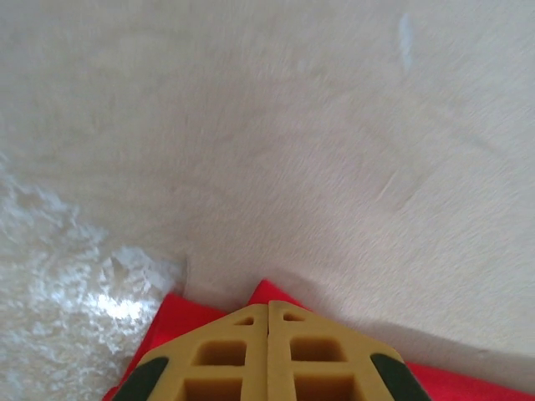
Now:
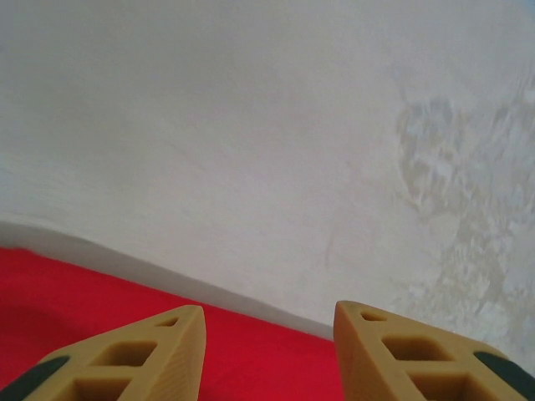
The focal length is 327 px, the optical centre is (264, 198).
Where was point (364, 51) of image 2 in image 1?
out of view
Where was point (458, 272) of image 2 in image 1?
out of view
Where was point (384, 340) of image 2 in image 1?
on the gripper
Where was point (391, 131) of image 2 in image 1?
out of view
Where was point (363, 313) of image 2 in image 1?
on the gripper
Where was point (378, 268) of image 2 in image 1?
out of view
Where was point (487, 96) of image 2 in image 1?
out of view
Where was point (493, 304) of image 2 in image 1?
out of view
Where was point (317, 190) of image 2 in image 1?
out of view
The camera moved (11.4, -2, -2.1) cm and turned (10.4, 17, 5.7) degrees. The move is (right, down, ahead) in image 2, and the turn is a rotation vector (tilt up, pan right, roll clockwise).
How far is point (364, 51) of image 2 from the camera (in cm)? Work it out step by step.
In image 1: out of view, so can't triangulate
Estimated depth ≈ 20.2 cm
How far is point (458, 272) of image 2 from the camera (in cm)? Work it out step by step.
In image 1: out of view, so can't triangulate
Estimated depth ≈ 24.4 cm
